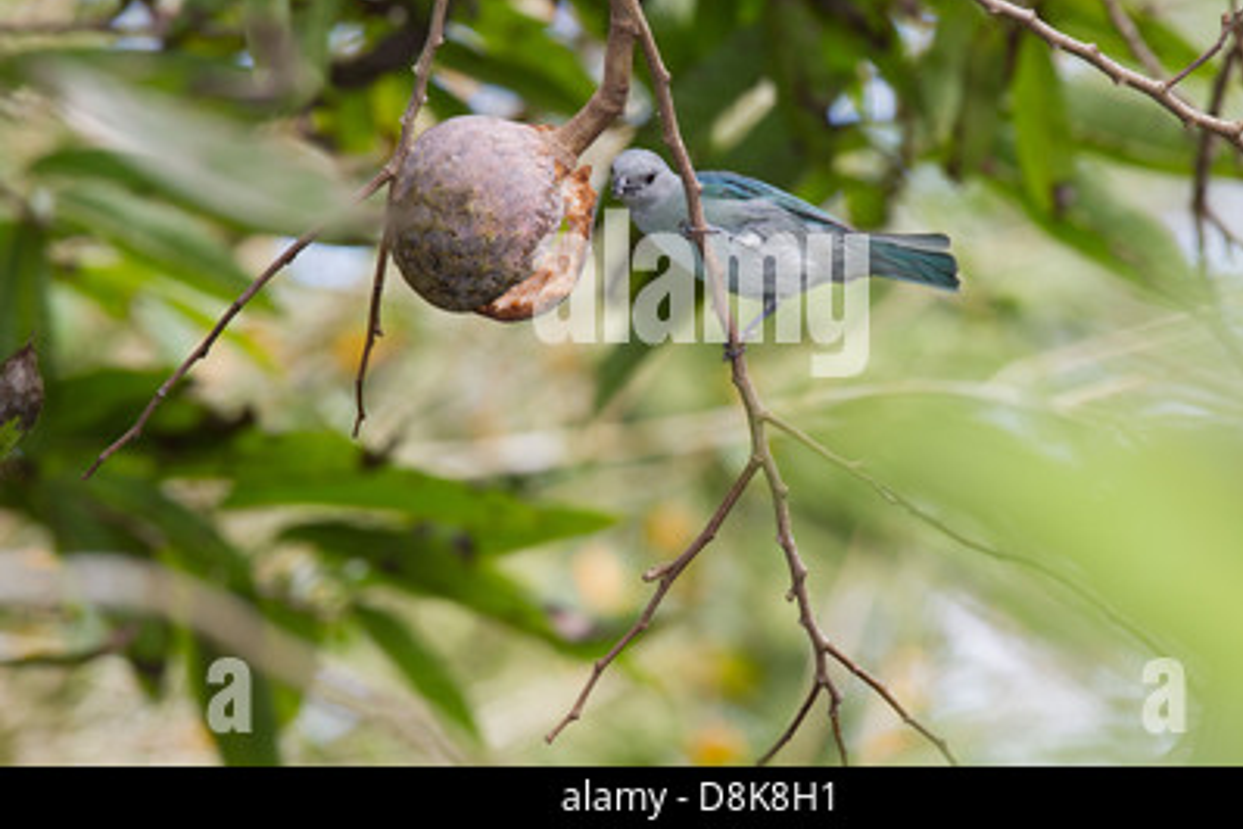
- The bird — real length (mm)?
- 159 millimetres
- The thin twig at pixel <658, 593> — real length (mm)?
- 157 millimetres
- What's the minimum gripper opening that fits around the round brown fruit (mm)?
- 88 millimetres
